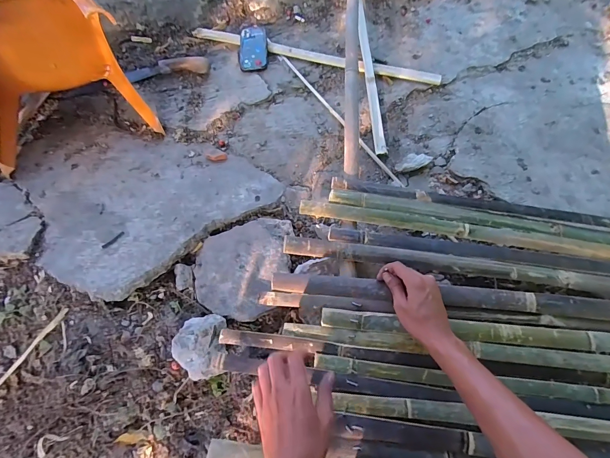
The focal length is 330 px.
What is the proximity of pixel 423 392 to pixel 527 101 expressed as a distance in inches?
32.91

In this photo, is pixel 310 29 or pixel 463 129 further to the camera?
pixel 310 29

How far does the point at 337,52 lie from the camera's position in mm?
1031

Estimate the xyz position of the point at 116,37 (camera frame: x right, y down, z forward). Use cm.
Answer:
(-60.1, -61.2, 104.7)

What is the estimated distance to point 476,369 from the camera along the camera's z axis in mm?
429

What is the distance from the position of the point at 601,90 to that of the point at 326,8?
0.87m

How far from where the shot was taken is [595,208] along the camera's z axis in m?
0.72

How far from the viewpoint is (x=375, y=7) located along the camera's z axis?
111.8 centimetres

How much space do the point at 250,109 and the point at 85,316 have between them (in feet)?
2.08

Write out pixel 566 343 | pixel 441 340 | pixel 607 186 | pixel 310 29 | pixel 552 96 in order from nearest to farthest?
1. pixel 441 340
2. pixel 566 343
3. pixel 607 186
4. pixel 552 96
5. pixel 310 29

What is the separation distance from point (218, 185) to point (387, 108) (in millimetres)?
505

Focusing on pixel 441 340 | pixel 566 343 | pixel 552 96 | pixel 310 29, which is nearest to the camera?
pixel 441 340

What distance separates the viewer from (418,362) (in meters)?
0.53

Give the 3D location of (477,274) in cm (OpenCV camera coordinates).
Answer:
(32.1, 8.4, 60.9)

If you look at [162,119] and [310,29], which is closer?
[162,119]

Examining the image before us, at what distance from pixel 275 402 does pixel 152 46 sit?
3.726 feet

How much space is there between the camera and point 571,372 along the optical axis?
0.53 metres

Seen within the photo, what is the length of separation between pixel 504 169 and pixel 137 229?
0.84m

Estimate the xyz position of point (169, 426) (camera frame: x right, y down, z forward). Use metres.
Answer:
(-0.233, 0.339, 0.563)

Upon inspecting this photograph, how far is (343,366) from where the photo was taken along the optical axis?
52.8cm

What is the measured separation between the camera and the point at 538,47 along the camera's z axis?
1.01m

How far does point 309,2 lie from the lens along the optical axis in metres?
1.12

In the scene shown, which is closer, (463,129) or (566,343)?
(566,343)
